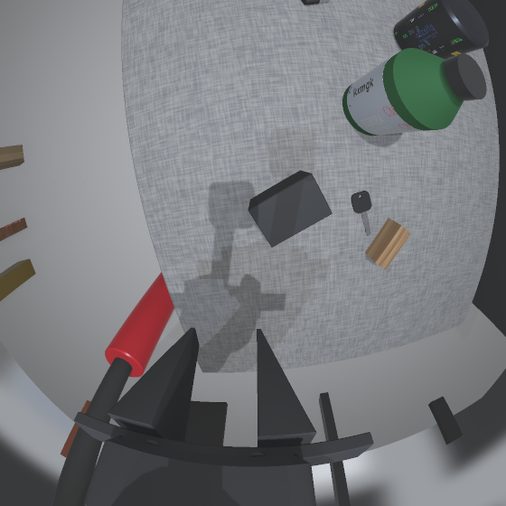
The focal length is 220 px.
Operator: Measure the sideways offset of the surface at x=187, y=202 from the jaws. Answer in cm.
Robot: left by 6.2 centimeters
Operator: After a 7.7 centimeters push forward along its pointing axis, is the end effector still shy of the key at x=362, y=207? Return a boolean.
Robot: true
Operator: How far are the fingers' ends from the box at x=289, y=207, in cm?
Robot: 12.2 centimeters
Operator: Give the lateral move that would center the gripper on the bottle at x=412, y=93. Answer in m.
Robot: right by 0.121 meters
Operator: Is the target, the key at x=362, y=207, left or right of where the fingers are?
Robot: right
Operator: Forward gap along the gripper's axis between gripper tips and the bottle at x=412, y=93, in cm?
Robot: 3.9 centimeters
